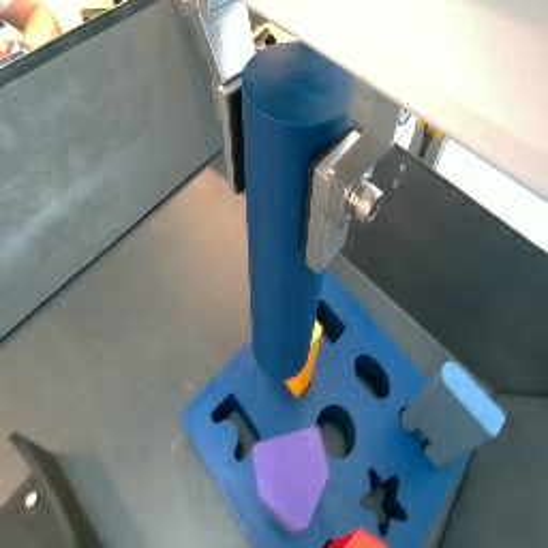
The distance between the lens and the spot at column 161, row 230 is 0.532 meters.
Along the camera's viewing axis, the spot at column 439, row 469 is 0.342 meters out.
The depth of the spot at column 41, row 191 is 0.467 meters.
